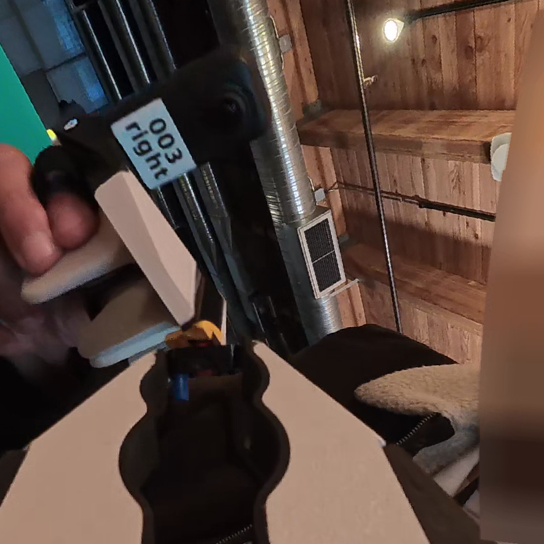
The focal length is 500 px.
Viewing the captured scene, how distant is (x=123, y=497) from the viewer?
0.073 metres

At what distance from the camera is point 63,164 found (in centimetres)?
19.3

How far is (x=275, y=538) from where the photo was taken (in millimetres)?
68

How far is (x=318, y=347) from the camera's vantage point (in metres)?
0.526

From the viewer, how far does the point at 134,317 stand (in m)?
0.196

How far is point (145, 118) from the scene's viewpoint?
0.889 feet

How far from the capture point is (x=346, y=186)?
503.8 centimetres

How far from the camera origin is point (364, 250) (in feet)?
16.641
